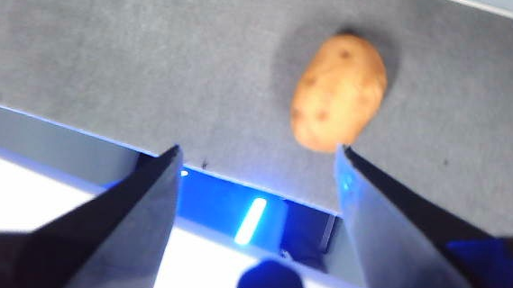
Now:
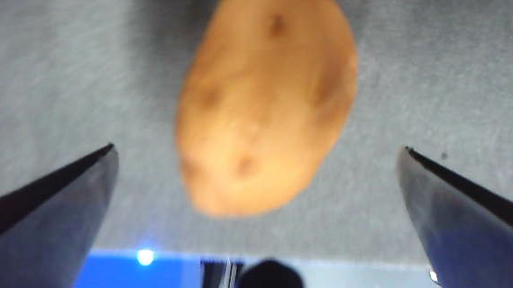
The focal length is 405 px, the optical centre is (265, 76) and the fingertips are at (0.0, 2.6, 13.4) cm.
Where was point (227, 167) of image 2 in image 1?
[314, 115]
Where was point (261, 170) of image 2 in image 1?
[330, 119]
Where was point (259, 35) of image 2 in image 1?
[336, 57]
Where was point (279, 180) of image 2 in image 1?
[338, 127]
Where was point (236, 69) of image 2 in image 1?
[324, 69]
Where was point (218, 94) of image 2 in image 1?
[314, 80]
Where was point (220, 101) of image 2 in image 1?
[314, 82]
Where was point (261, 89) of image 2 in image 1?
[334, 78]
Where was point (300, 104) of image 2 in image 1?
[351, 88]
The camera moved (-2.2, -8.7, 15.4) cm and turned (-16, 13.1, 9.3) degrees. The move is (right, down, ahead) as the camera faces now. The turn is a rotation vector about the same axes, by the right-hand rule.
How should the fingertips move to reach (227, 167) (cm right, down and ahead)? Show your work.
Match in image 1: (314, 115)
Lens distortion: small
Without the rotation = (314, 115) rotated by (16, -13.1, -9.3) degrees = (217, 0)
Disparity in y = 0 - 167 = -167 px
Pixels from centre = 0 - 76 = -76 px
Depth = (focal length * move down - pixels from centre * move ahead) / disparity = (405 * (-8.7) - (-76) * 15.4) / (-167) = (-3523.5 - (-1170.4)) / (-167) = -2353.1 / (-167) = 14.1 cm
Right of the camera = (x - centre x) * depth / focal length = (227 - 265) * 14.1 / 405 = -1.3 cm
Down from the camera = (y - centre y) * depth / focal length = (167 - 76) * 14.1 / 405 = 3.2 cm
Offset = (right, down, depth) - fingertips = (-1.3, 3.2, 14.1) - (0.0, 2.6, 13.4) = (-1.3, 0.6, 0.7) cm
Between the fingers? yes
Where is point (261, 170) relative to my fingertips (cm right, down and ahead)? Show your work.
Match in image 1: (330, 119)
Lens distortion: small
Without the rotation = (330, 119) rotated by (16, -13.1, -9.3) degrees = (234, 2)
Disparity in y = 2 - 170 = -168 px
Pixels from centre = 2 - 76 = -74 px
Depth = (focal length * move down - pixels from centre * move ahead) / disparity = (405 * (-8.7) - (-74) * 15.4) / (-168) = (-3523.5 - (-1139.6)) / (-168) = -2383.9 / (-168) = 14.2 cm
Right of the camera = (x - centre x) * depth / focal length = (261 - 265) * 14.2 / 405 = -0.1 cm
Down from the camera = (y - centre y) * depth / focal length = (170 - 76) * 14.2 / 405 = 3.3 cm
Offset = (right, down, depth) - fingertips = (-0.1, 3.3, 14.2) - (0.0, 2.6, 13.4) = (-0.1, 0.7, 0.8) cm
Between the fingers? maybe
